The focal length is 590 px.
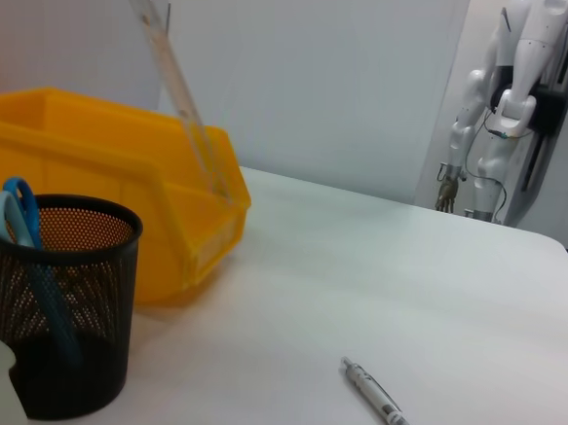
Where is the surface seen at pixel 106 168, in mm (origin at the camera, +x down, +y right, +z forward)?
(-31, -124, 412)

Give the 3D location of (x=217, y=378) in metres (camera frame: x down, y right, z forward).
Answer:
(0.109, -0.043, 0.387)

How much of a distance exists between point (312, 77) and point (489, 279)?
367 millimetres

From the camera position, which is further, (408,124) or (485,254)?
(408,124)

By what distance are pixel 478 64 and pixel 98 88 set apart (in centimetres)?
190.1

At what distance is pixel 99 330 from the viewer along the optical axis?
1.060 feet

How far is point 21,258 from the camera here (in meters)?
0.29

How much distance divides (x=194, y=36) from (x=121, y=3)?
14.9cm

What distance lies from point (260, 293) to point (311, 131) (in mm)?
387

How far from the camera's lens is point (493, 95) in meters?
1.97

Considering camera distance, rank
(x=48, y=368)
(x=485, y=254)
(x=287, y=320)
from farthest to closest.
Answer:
(x=485, y=254) > (x=287, y=320) > (x=48, y=368)

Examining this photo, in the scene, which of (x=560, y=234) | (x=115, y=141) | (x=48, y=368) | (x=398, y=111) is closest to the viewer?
(x=48, y=368)

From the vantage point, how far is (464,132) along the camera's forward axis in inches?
88.70

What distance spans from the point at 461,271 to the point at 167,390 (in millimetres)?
373

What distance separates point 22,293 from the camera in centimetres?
30.0

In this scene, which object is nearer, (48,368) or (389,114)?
(48,368)

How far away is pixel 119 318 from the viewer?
0.33m

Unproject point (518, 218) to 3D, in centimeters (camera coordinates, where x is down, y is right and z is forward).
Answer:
(2.0, 78.0, 201.1)

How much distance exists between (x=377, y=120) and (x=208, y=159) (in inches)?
14.17

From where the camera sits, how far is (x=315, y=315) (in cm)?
48.8

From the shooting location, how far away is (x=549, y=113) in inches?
73.13

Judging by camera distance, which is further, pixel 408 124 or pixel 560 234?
pixel 560 234

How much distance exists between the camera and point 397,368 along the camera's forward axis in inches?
17.21
